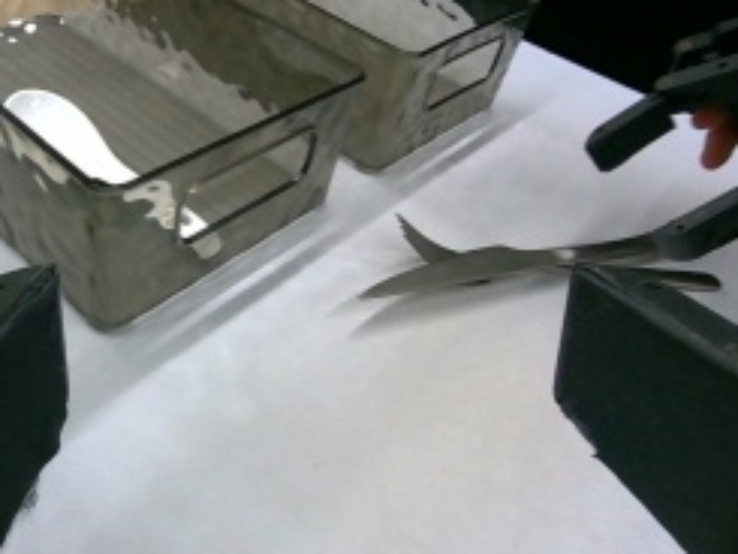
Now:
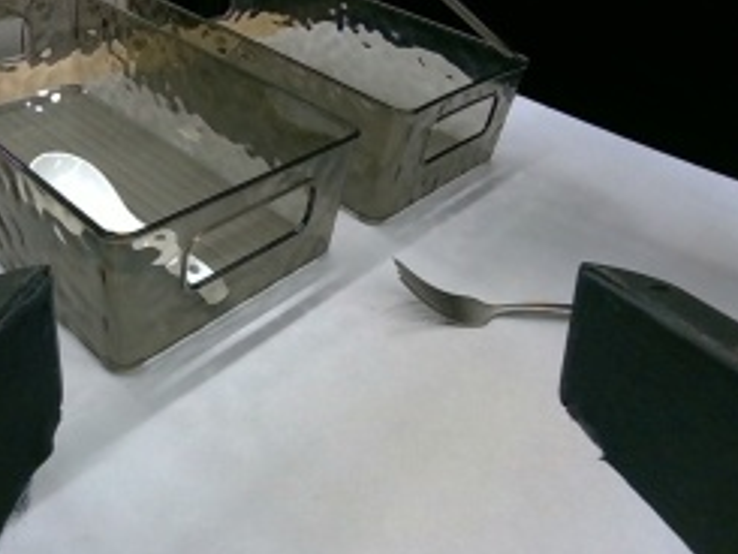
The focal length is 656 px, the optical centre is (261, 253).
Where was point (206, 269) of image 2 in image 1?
[199, 222]
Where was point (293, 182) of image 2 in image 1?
[294, 129]
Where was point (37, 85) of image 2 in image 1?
[10, 14]
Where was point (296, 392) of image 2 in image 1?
[294, 354]
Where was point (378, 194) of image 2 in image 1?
[377, 141]
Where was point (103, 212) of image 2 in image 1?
[88, 158]
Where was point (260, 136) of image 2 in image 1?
[254, 77]
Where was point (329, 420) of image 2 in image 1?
[329, 383]
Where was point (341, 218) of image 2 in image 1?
[340, 167]
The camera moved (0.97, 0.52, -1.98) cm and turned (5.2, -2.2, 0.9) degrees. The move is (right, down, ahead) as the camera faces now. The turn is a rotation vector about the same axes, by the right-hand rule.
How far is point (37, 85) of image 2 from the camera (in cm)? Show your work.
In image 1: (10, 14)
Lens distortion: small
Without the rotation = (10, 14) rotated by (-5.2, 2.2, -0.9) degrees = (42, 86)
Disparity in x = 42 - 37 = 5 px, too small to triangulate
Depth by eye ~ 47.4 cm
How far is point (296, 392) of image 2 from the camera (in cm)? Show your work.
In image 1: (294, 354)
Lens distortion: small
Without the rotation = (294, 354) rotated by (-5.2, 2.2, -0.9) degrees = (322, 416)
Disparity in x = 322 - 296 = 26 px
Pixels from centre = 322 - 261 = 61 px
Depth = (focal length * move right - pixels from centre * move ahead) / disparity = (656 * 0.97 - 61 * (-1.98)) / 26 = (636.32 - (-120.78)) / 26 = 757.1 / 26 = 29.1 cm
